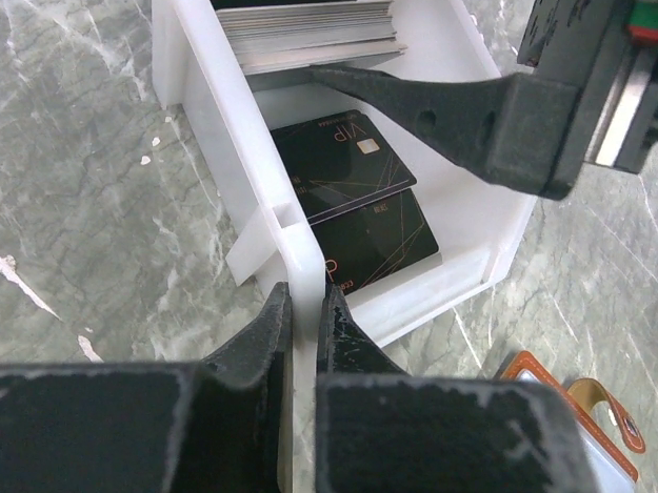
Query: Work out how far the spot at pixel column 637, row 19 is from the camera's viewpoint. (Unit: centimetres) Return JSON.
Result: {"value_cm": 7.3}
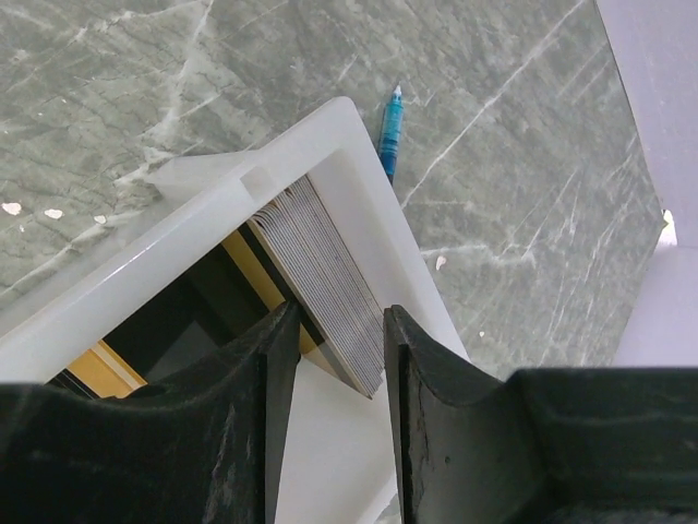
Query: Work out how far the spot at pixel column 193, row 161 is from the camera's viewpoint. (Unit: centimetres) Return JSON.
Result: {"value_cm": 15.9}
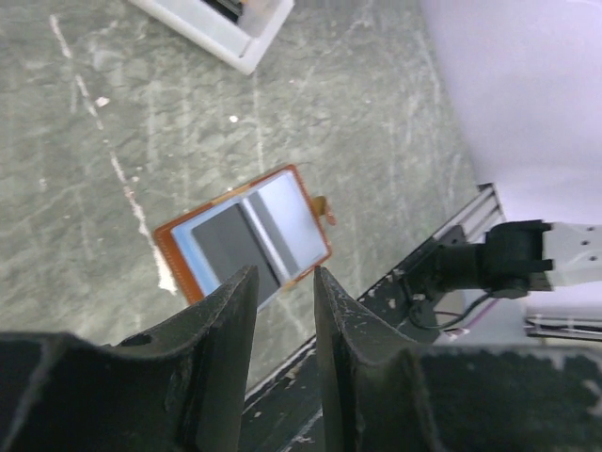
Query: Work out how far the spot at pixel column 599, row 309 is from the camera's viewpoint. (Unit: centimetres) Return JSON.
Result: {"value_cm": 67.5}
